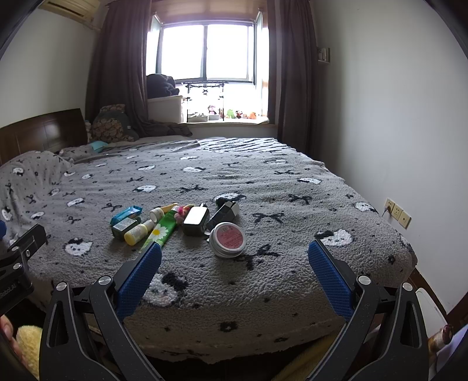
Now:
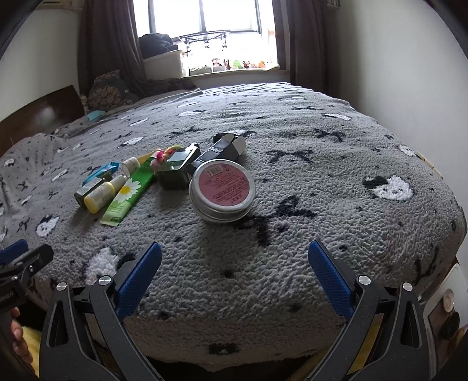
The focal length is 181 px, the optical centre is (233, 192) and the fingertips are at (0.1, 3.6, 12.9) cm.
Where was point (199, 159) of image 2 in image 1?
[212, 219]
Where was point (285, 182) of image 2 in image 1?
[263, 235]
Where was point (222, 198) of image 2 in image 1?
[229, 245]
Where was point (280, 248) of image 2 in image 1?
[258, 271]
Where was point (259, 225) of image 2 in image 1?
[247, 260]
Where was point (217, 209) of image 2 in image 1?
[226, 250]
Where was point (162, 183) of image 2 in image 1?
[185, 230]
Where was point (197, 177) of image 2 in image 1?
[215, 232]
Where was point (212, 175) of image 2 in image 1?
[223, 231]
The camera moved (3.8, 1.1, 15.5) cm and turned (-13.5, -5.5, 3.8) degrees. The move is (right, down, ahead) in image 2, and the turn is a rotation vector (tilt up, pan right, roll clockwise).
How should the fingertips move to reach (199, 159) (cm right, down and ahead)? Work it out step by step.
Match in image 1: (212, 219)
Lens distortion: small
With the camera's turn undone = (212, 219) rotated by (13.5, 5.5, -3.8) degrees = (230, 177)
Shift in x = 230 − 199 = 31 px
Pixels from centre = 230 − 233 = -3 px
Depth = (focal length × move right − pixels from centre × move ahead) / shift = (181 × 3.8 − (-3) × 15.5) / 31 = (687.8 − (-46.5)) / 31 = 734.3 / 31 = 23.7 cm
Right of the camera = (x − centre x) × depth / focal length = (199 − 233) × 23.7 / 181 = -4.5 cm
Down from the camera = (y − centre y) × depth / focal length = (159 − 192) × 23.7 / 181 = -4.3 cm
Offset = (right, down, depth) − fingertips = (-4.5, -4.3, 23.7) − (0.1, 3.6, 12.9) = (-4.6, -7.9, 10.8) cm
Between the fingers? no
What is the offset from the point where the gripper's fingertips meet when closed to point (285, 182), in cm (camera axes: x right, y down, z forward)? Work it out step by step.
Match in image 1: (263, 235)
Lens distortion: small
With the camera's turn undone = (263, 235) rotated by (13.5, 5.5, -3.8) degrees = (282, 189)
Shift in y = 189 − 182 = 7 px, too small to triangulate
Estimated depth ≈ 23.1 cm
Right of the camera ≈ 6.8 cm
Down from the camera ≈ -1.4 cm
Offset = (right, down, depth) − fingertips = (6.8, -1.4, 23.1) − (0.1, 3.6, 12.9) = (6.7, -5.0, 10.2) cm
Between the fingers? no
